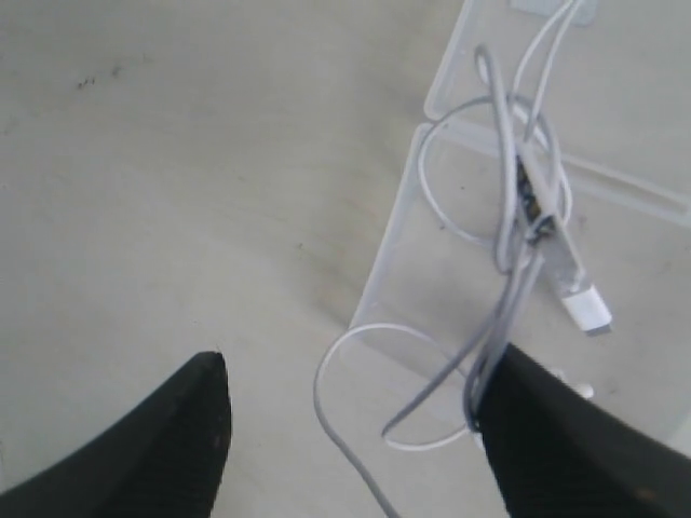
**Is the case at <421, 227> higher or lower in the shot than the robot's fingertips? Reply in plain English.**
In the shot, the case at <421, 227> appears higher than the robot's fingertips.

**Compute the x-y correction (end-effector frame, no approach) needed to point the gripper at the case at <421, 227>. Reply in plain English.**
The in-plane displacement between the gripper axis and the case at <421, 227> amounts to 0.028m to the right and 0.010m up.

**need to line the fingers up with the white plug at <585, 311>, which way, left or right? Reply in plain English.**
For alignment with the white plug at <585, 311>, the direction of travel is right.

